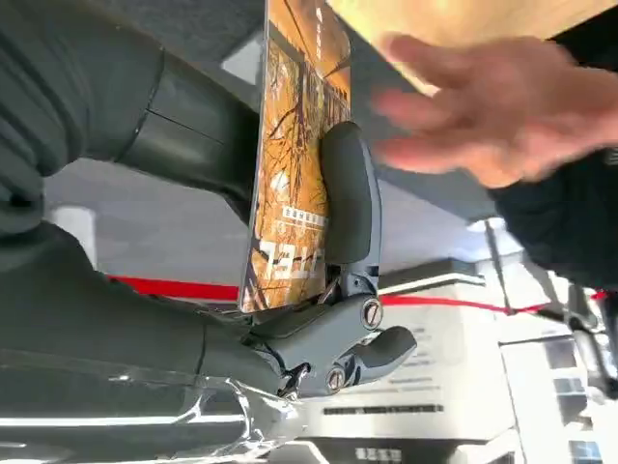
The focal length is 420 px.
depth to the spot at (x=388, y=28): 0.47 m.
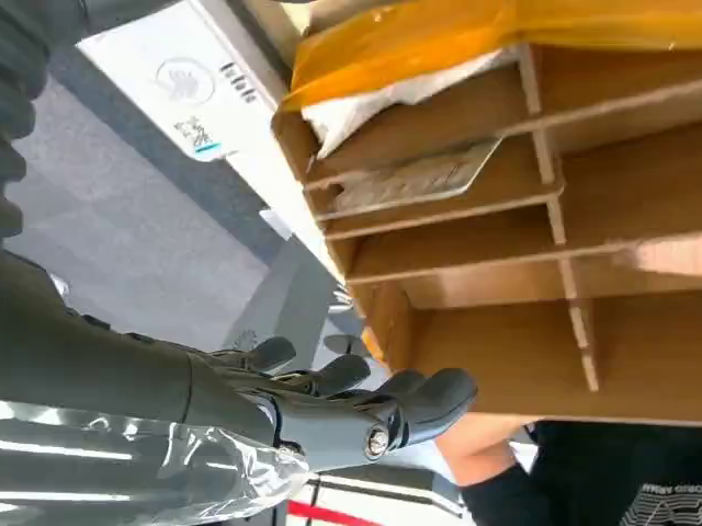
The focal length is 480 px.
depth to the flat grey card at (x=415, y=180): 0.16 m.
